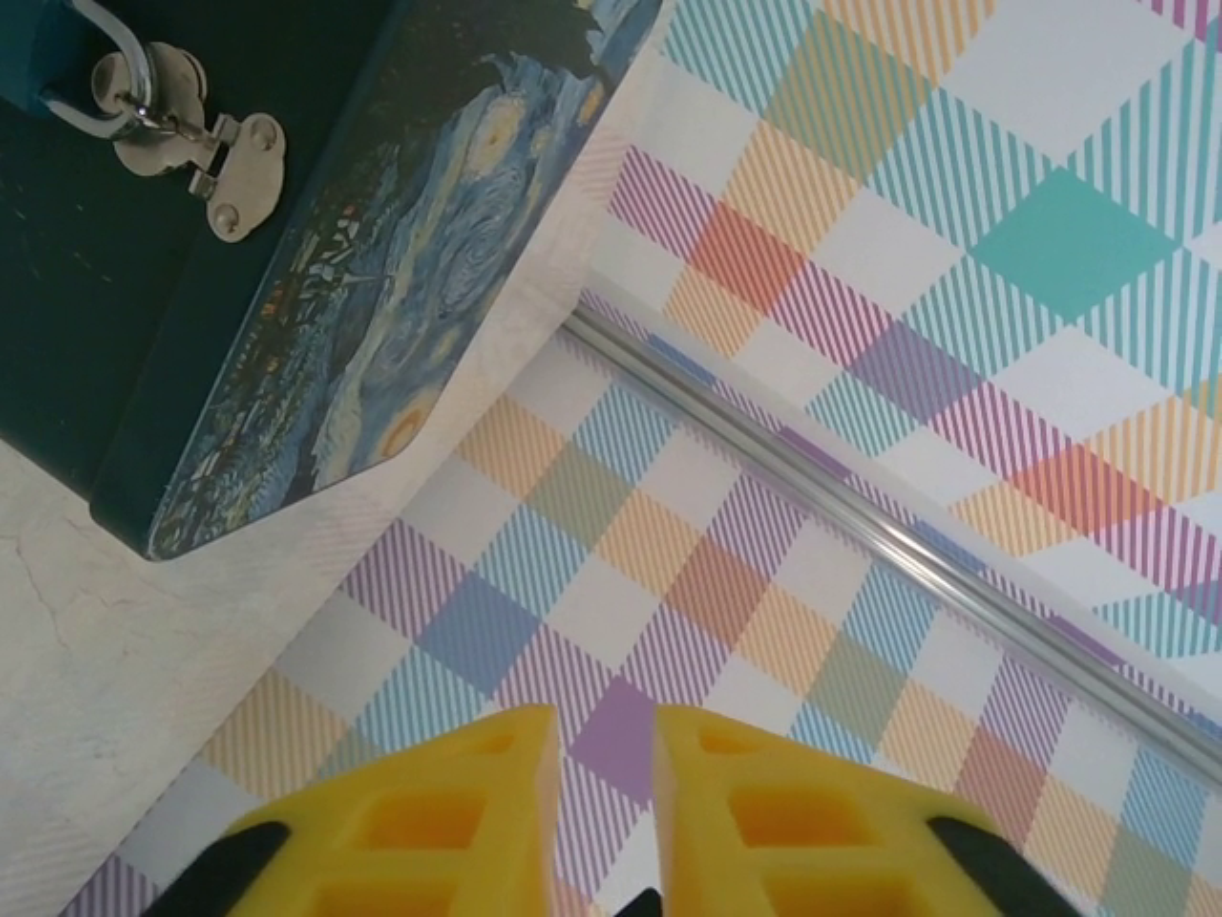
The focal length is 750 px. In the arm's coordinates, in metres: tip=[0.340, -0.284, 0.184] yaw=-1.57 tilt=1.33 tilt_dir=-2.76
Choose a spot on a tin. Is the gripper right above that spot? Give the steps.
Tin: at (344, 306)
Spot straight below the gripper: left of the picture
Error right in the picture ≈ 0.026 m
Error up in the picture ≈ -0.071 m
Picture right, in the arm's axes = (cos(yaw), sin(yaw)) = (cos(-1.57), sin(-1.57)) = (0.001, -1.000)
Picture up, in the arm's axes = (-sin(yaw), cos(yaw)) = (1.000, 0.001)
Move = error right × picture right + error up × picture up = 0.026 × (0.001, -1.000) + (-0.071) × (1.000, 0.001) = (-0.071, -0.026) m
Target = tip + move = (0.340, -0.284) + (-0.071, -0.026) = (0.269, -0.310) m
Distance to move = √((-0.071)² + (-0.026)²) = 0.076 m
Lined up (within 0.02 m)? 0.076 ≥ 0.02, so no
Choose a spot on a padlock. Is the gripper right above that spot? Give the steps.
Padlock: at (105, 81)
Spot straight below the gripper: left of the picture
Error right in the picture ≈ 0.036 m
Error up in the picture ≈ -0.035 m
Picture right, in the arm's axes = (cos(yaw), sin(yaw)) = (cos(-1.57), sin(-1.57)) = (0.001, -1.000)
Picture up, in the arm's axes = (-sin(yaw), cos(yaw)) = (1.000, 0.001)
Move = error right × picture right + error up × picture up = 0.036 × (0.001, -1.000) + (-0.035) × (1.000, 0.001) = (-0.035, -0.036) m
Target = tip + move = (0.340, -0.284) + (-0.035, -0.036) = (0.305, -0.320) m
Distance to move = √((-0.035)² + (-0.036)²) = 0.050 m
Lined up (within 0.02 m)? 0.050 ≥ 0.02, so no
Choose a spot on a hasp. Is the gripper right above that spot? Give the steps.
Hasp: at (207, 157)
Spot straight below the gripper: left of the picture
Error right in the picture ≈ 0.035 m
Error up in the picture ≈ -0.036 m
Picture right, in the arm's axes = (cos(yaw), sin(yaw)) = (cos(-1.57), sin(-1.57)) = (0.001, -1.000)
Picture up, in the arm's axes = (-sin(yaw), cos(yaw)) = (1.000, 0.001)
Move = error right × picture right + error up × picture up = 0.035 × (0.001, -1.000) + (-0.036) × (1.000, 0.001) = (-0.036, -0.035) m
Target = tip + move = (0.340, -0.284) + (-0.036, -0.035) = (0.304, -0.319) m
Distance to move = √((-0.036)² + (-0.035)²) = 0.050 m
Lined up (within 0.02 m)? 0.050 ≥ 0.02, so no
